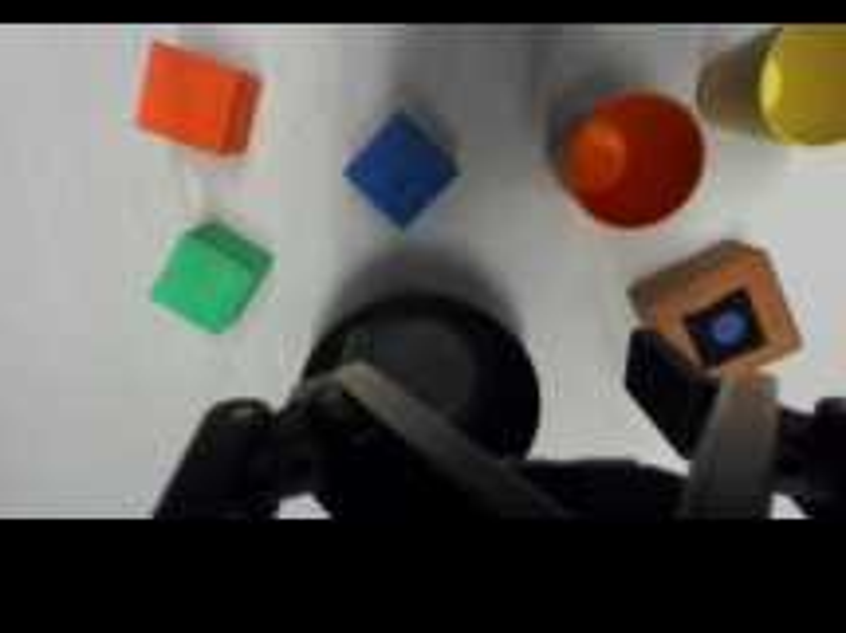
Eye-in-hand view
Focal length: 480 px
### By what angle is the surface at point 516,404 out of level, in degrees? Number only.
66

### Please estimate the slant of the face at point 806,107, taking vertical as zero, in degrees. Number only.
8

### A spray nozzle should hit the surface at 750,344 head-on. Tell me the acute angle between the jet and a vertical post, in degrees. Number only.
4

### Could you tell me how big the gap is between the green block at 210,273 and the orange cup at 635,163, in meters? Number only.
0.206

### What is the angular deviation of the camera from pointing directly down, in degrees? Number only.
19

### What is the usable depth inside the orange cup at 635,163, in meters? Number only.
0.075

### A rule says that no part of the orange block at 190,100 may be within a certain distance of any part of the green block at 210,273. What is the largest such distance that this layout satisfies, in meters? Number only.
0.054

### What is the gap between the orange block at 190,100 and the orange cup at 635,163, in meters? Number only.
0.197

